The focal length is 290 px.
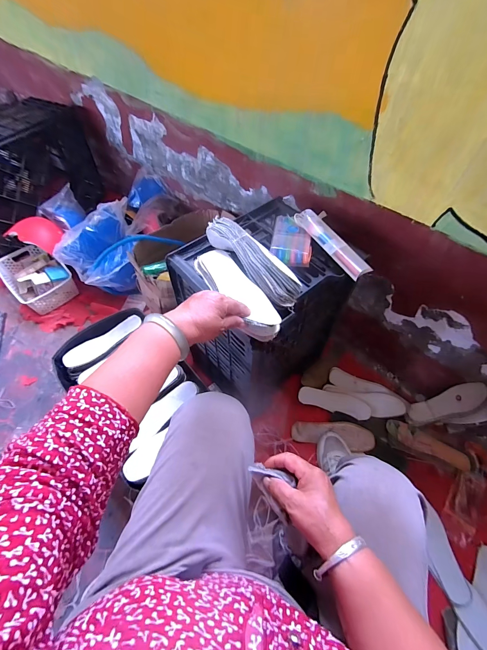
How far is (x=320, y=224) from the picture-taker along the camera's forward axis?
623mm

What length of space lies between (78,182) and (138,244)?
753 millimetres

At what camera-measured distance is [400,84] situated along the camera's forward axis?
0.513 m

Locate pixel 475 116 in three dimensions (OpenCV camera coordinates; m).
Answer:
(0.378, -0.339, 0.474)

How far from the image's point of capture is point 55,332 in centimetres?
104.8

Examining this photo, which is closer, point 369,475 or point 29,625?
point 29,625

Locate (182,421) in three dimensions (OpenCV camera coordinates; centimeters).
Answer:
(-9.4, 14.8, 44.9)

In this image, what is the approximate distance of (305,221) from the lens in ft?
2.075

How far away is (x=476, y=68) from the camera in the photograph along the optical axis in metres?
0.442

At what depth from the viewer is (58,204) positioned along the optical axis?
1.112 meters

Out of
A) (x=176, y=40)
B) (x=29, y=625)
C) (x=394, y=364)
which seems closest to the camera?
(x=29, y=625)

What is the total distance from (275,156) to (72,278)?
0.840 m

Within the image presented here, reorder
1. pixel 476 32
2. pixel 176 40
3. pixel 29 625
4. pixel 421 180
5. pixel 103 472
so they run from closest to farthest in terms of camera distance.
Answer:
1. pixel 29 625
2. pixel 103 472
3. pixel 476 32
4. pixel 421 180
5. pixel 176 40

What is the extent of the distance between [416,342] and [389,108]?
1.910 ft

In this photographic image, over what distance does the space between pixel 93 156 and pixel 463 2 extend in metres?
1.446

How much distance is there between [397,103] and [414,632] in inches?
29.33

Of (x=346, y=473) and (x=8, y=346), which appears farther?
(x=8, y=346)

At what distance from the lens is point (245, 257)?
0.533m

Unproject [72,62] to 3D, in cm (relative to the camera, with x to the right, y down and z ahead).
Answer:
(-64.4, -98.9, 109.9)

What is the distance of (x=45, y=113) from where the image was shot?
46.76 inches

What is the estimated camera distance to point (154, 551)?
0.368 metres

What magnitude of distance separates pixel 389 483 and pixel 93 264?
101.4cm

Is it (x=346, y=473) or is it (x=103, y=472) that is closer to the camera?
(x=103, y=472)
